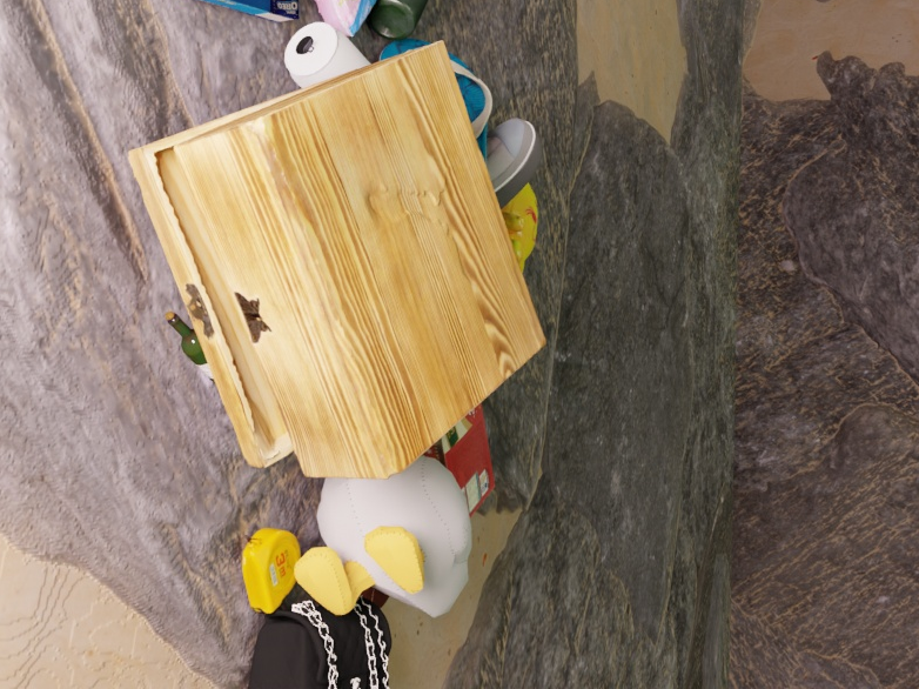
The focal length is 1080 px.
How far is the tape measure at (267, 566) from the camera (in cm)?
95.4
